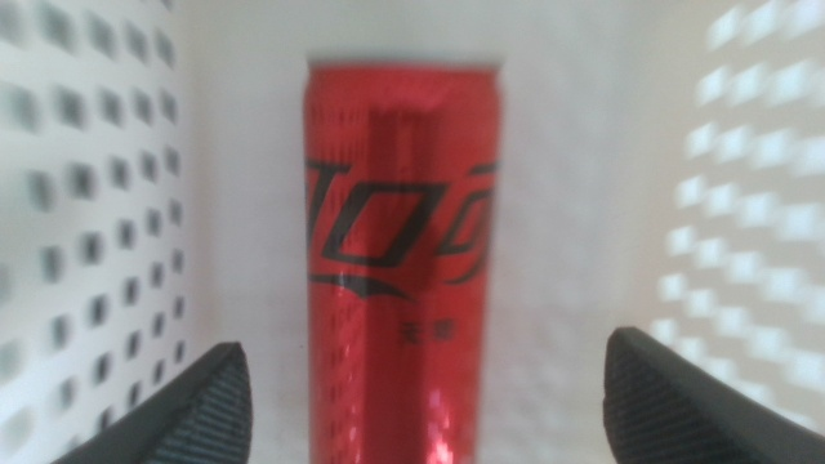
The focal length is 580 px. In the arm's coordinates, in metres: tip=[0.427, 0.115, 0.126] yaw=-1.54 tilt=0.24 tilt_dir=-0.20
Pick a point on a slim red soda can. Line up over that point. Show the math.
Slim red soda can: pixel (401, 245)
Going straight down, the gripper lands at: (417, 319)
Error right in the picture ≈ -0.003 m
Error up in the picture ≈ 0.022 m
Picture right, in the arm's axes = (cos(yaw), sin(yaw)) = (cos(-1.54), sin(-1.54)) = (0.031, -1.000)
Picture up, in the arm's axes = (-sin(yaw), cos(yaw)) = (1.000, 0.031)
Move = error right × picture right + error up × picture up = -0.003 × (0.031, -1.000) + 0.022 × (1.000, 0.031) = (0.022, 0.004) m
Goal = tip + move = (0.427, 0.115) + (0.022, 0.004) = (0.449, 0.119) m
Distance to move = √(0.022² + 0.004²) = 0.022 m
Lined up already (within 0.02 m)? 0.022 ≥ 0.02, so no
